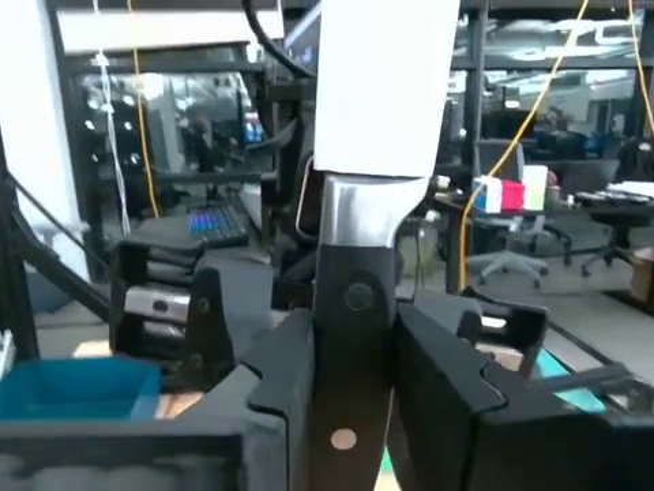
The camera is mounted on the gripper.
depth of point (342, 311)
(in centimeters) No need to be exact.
roughly 9 centimeters
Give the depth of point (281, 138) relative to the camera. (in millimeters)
roughly 238 millimeters
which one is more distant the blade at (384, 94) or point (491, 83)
point (491, 83)
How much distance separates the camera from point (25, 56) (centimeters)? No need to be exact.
roughly 297 centimeters
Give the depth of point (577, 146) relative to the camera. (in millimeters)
roughly 3544 millimeters
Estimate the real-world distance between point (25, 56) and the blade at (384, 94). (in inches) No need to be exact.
roughly 150 inches
